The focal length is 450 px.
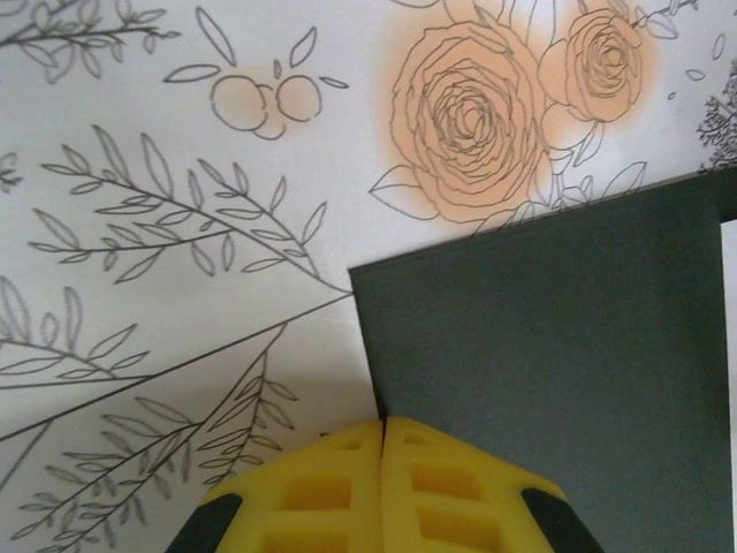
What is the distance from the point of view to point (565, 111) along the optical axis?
105 millimetres

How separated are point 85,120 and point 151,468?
2.29 inches

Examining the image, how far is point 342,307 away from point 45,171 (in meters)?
0.05

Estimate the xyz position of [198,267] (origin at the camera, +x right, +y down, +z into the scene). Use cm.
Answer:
(-3.0, -0.2, 7.7)

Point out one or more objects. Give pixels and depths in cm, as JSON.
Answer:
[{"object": "envelope", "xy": [553, 346], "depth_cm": 10.9}]

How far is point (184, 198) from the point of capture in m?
0.07

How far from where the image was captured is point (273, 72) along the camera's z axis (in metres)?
0.08

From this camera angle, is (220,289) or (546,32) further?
(546,32)

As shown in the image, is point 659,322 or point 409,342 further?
point 659,322

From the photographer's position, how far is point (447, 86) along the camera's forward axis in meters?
0.09

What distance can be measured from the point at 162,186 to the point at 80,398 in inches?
1.45

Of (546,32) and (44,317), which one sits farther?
(546,32)

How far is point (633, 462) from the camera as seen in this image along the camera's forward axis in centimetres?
12.6

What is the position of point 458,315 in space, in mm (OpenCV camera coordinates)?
(19, 8, 98)

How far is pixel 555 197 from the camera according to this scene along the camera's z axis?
107 mm

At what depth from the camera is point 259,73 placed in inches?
3.03

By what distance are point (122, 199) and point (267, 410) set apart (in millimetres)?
45

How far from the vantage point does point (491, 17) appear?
0.308 feet
